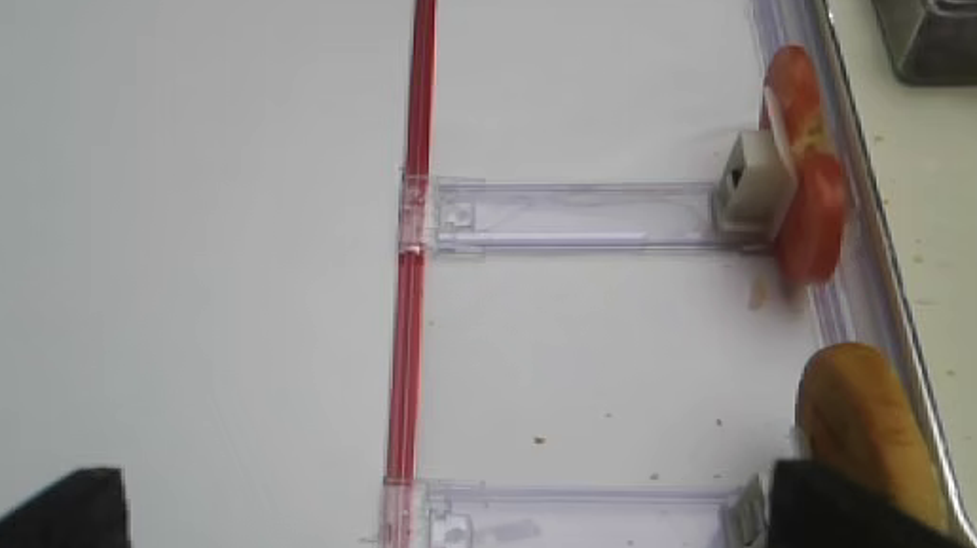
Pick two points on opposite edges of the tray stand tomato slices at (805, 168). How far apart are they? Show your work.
Physical size ≈ 9.3 cm
Edges: (793, 45), (817, 281)
Size in pixels = √((817 - 793)² + (281 - 45)²) = 237 px
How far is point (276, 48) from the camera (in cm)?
45.0
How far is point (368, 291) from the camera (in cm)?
37.9
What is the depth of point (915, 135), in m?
0.408
